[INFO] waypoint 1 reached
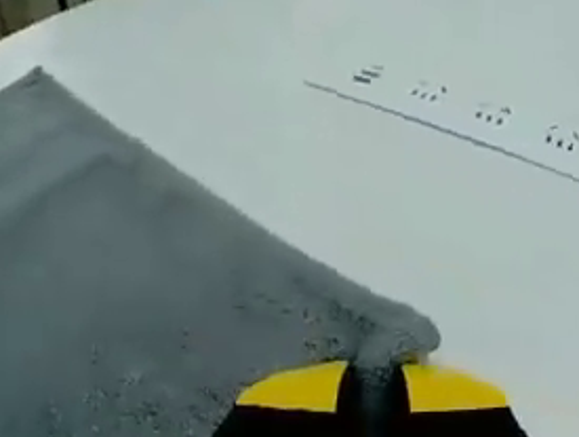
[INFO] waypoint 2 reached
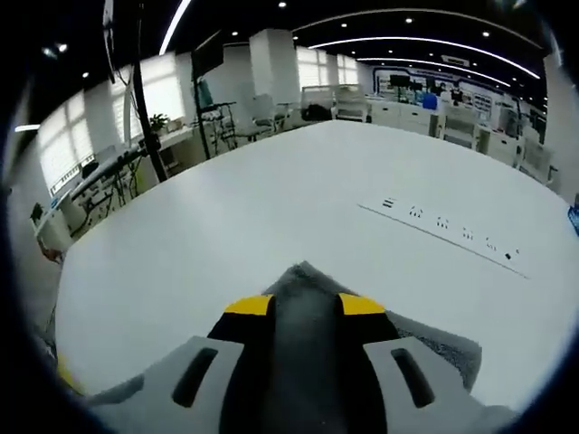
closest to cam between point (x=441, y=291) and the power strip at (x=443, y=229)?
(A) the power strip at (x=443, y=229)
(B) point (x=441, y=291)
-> B
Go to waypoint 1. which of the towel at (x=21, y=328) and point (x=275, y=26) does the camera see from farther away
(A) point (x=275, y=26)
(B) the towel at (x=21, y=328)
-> A
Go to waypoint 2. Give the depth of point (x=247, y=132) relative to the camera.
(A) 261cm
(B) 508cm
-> A
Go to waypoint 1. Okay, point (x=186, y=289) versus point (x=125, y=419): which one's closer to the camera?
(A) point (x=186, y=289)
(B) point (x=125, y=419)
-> B
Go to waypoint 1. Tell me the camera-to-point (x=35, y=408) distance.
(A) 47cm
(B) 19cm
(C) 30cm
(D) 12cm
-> D
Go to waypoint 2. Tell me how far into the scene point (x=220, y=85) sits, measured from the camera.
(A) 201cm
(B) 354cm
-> B
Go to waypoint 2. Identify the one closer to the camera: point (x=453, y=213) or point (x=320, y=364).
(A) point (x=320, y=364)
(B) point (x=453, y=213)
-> A
